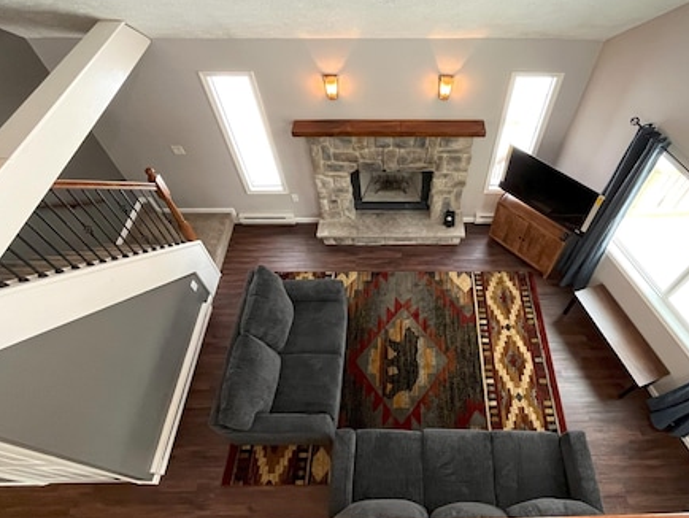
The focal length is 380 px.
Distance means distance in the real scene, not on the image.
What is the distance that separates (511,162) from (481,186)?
2.10 ft

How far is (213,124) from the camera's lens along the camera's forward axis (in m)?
4.20

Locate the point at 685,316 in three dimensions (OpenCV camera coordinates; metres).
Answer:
(2.76, 0.47, 2.73)

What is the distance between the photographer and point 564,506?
2.16 meters

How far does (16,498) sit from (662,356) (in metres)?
5.19

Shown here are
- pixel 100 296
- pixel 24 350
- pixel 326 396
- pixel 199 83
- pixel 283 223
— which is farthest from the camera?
pixel 283 223

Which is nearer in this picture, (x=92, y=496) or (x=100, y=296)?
(x=100, y=296)

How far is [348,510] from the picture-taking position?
2.39m

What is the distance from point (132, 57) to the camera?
328 centimetres

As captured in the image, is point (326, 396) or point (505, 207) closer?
point (326, 396)

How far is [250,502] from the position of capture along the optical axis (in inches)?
121

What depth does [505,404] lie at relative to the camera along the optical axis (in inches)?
128

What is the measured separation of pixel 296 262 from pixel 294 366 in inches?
60.9

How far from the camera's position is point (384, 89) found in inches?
147

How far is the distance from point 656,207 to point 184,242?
433cm

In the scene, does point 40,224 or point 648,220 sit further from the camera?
point 40,224

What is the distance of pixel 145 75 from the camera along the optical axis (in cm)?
384

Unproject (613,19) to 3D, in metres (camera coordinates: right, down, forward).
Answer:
(2.11, -1.87, 2.64)

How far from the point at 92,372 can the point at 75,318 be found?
426mm

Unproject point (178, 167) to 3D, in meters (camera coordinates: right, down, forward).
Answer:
(-1.84, -1.06, 4.71)

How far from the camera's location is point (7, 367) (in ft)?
6.92

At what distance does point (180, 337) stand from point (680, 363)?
166 inches

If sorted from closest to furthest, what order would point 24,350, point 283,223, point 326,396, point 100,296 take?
point 24,350, point 100,296, point 326,396, point 283,223
